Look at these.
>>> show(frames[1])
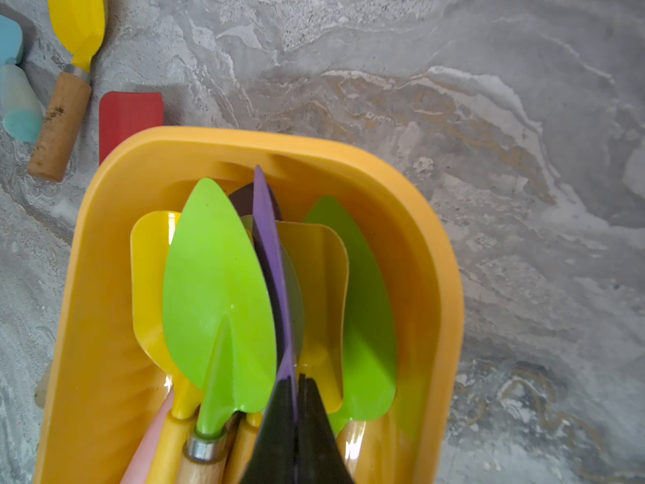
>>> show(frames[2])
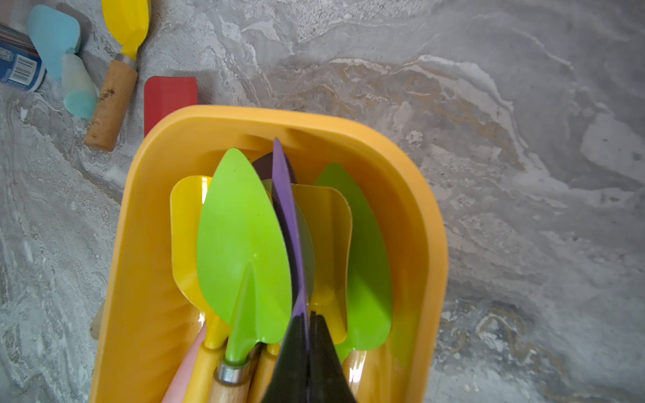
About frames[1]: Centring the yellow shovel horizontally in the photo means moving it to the right.
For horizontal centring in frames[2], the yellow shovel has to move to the right.
